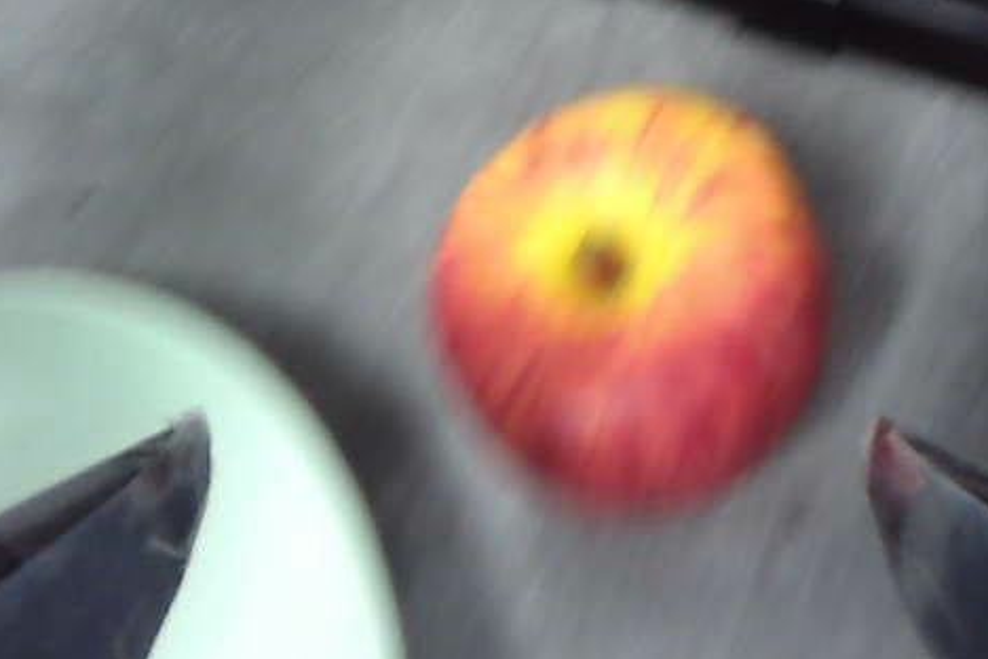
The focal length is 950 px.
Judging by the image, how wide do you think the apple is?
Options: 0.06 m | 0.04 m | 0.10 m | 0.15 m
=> 0.06 m
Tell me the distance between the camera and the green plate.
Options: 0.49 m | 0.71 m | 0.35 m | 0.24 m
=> 0.24 m
